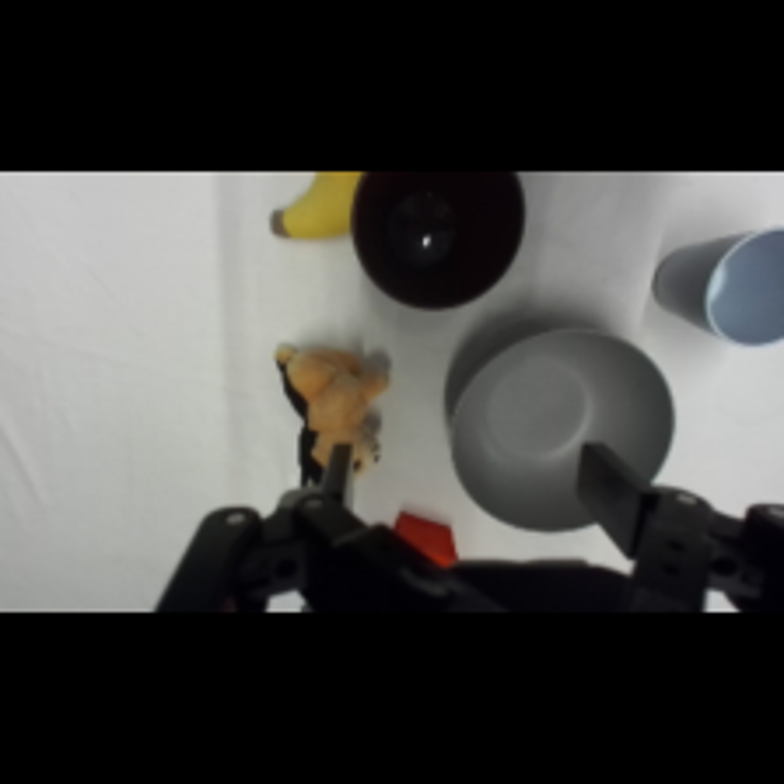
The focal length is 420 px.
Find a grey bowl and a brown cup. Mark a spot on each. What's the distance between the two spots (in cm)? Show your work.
Grey bowl: at (558, 425), depth ≈ 39.9 cm
Brown cup: at (439, 236), depth ≈ 35.1 cm
Offset across the image ≈ 19.9 cm
Depth offset = 39.9 − 35.1 = 4.8 cm
Distance = √(offset across the image² + depth offset²) = √(19.9² + 4.8²) = 20.5 cm
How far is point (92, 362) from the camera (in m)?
0.395
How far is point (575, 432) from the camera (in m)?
0.400
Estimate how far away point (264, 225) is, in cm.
35.6
